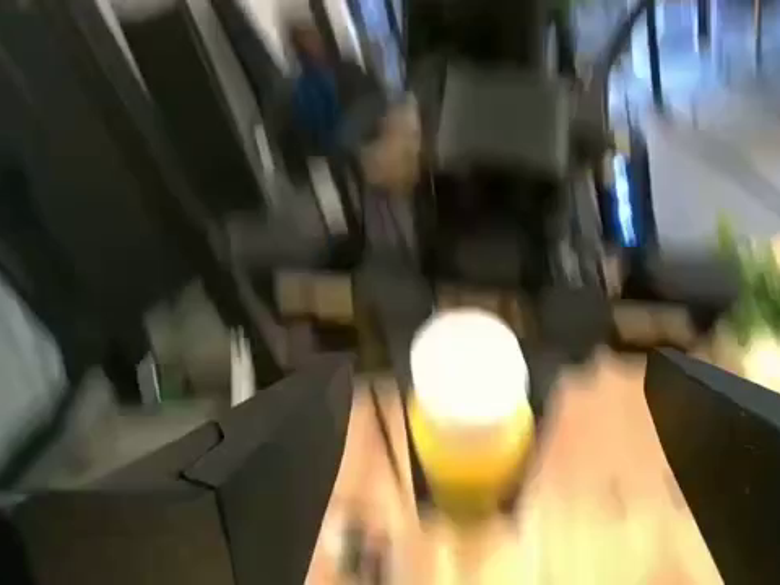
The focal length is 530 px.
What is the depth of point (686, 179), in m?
2.935
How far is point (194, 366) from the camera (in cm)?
82.3
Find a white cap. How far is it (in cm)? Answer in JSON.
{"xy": [470, 374], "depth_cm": 12.5}
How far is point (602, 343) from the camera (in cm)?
19.2
